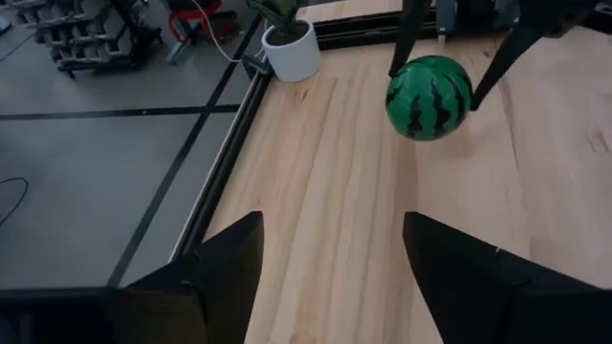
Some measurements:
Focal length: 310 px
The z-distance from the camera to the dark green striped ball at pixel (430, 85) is 19.8 centimetres.
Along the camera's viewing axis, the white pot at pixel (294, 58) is 53.6 centimetres out.
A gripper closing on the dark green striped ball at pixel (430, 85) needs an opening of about 5.4 centimetres.
